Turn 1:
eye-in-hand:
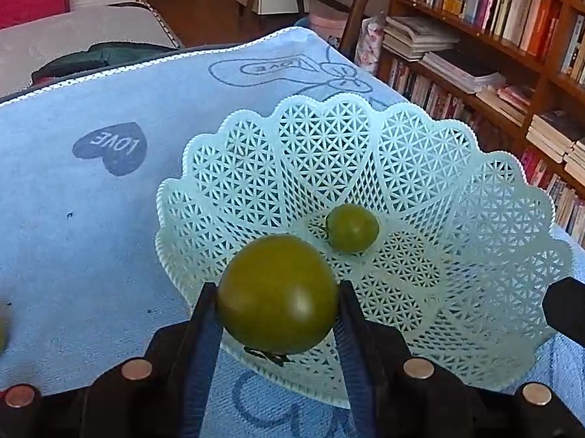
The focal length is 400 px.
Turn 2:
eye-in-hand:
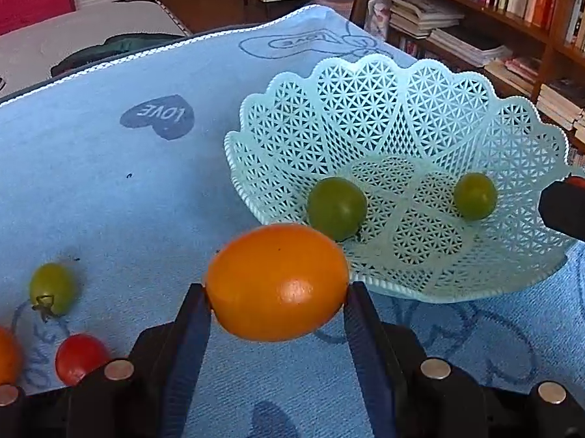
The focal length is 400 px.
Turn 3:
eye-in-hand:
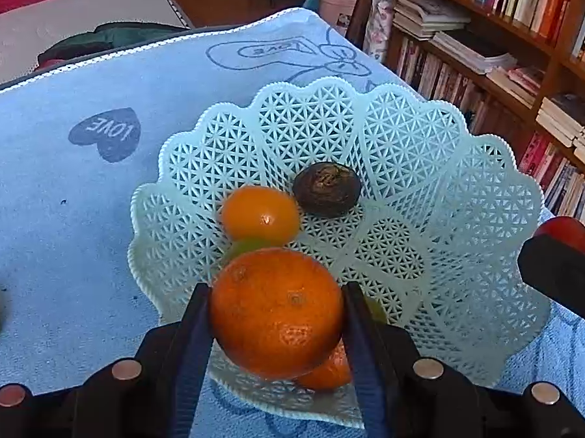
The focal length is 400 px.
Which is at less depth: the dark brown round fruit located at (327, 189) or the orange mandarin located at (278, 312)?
That would be the orange mandarin.
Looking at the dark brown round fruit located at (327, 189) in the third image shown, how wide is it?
Maybe 4.2cm.
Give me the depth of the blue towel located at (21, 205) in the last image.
It's 24.7cm away.
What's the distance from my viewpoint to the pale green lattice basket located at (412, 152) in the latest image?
The camera is 25.7cm from the pale green lattice basket located at (412, 152) in the latest image.
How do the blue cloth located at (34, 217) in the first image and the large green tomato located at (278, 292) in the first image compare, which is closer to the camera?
The large green tomato, by the look of it.
